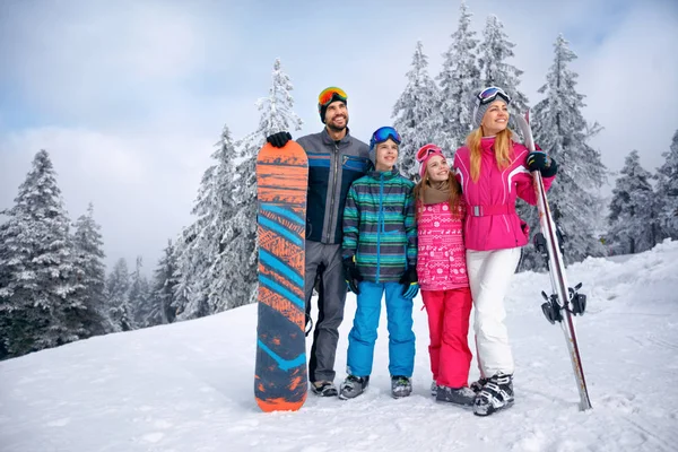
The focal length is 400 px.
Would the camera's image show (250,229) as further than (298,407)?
Yes

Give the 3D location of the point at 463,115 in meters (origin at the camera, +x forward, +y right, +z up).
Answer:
(17.39, 5.48, 4.83)

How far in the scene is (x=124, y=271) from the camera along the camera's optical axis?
68.4 m

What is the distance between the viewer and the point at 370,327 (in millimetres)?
3641

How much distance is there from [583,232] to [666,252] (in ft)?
36.9

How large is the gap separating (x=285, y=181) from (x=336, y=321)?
144 cm

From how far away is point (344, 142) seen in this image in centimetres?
395

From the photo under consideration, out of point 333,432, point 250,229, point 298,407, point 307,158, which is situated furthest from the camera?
point 250,229

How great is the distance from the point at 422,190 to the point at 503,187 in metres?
0.69

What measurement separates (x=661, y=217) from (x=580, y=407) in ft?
108

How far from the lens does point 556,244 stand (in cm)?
304

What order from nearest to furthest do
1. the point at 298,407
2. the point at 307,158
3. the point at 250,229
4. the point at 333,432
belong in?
the point at 333,432 < the point at 298,407 < the point at 307,158 < the point at 250,229

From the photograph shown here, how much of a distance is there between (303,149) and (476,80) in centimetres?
1663

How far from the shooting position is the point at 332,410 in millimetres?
3119

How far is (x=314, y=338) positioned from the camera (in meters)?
3.94

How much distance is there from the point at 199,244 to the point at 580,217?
57.1 feet

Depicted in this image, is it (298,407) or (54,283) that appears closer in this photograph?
(298,407)

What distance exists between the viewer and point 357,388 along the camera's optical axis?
138 inches

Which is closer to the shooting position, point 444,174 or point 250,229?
point 444,174

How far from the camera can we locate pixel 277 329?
329cm

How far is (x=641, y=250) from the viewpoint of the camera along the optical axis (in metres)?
32.8

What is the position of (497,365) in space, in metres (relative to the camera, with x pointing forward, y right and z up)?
(3.02, 1.21, -1.06)

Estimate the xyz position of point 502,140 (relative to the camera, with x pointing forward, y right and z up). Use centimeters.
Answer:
(323, 133, 70)
